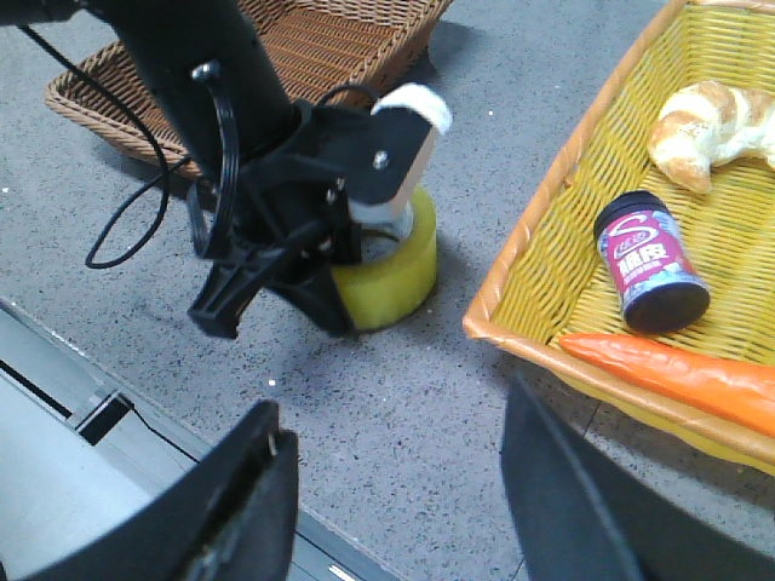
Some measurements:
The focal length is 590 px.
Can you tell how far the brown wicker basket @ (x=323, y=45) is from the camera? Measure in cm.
From the lens, the brown wicker basket @ (x=323, y=45) is about 63.0 centimeters away.
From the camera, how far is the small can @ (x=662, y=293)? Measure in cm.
From where the picture was taken, the small can @ (x=662, y=293) is about 33.3 centimeters away.
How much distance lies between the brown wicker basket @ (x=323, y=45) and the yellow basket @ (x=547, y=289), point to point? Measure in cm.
Measured point to point, the brown wicker basket @ (x=323, y=45) and the yellow basket @ (x=547, y=289) are 40.2 centimeters apart.
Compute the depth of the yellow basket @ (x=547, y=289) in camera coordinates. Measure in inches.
The yellow basket @ (x=547, y=289) lies at roughly 14.2 inches from the camera.
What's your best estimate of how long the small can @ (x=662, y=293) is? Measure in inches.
The maximum extent of the small can @ (x=662, y=293) is roughly 3.4 inches.
